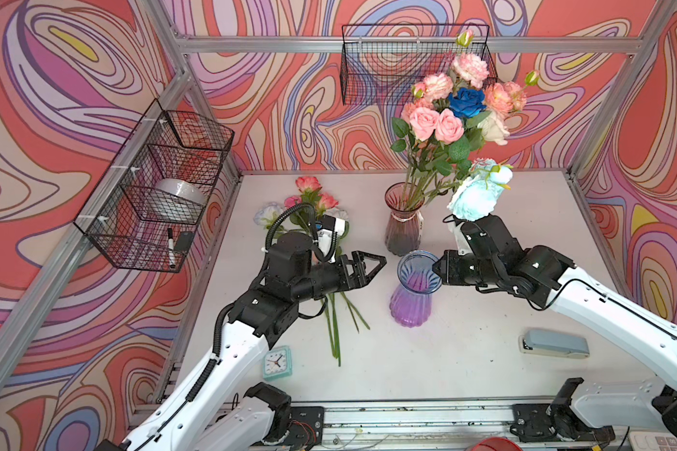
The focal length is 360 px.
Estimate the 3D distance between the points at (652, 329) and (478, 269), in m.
0.255
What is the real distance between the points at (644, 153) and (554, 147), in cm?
32.4
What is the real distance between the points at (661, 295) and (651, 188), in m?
0.271
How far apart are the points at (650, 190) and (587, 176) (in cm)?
31.3
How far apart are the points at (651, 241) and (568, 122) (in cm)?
44.3
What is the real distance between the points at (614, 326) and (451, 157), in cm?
34.7
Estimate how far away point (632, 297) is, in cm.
99.7
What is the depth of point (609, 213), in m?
1.104
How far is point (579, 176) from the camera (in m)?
1.287
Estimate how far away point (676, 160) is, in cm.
84.2
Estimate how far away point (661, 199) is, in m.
0.888
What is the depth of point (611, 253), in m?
1.089
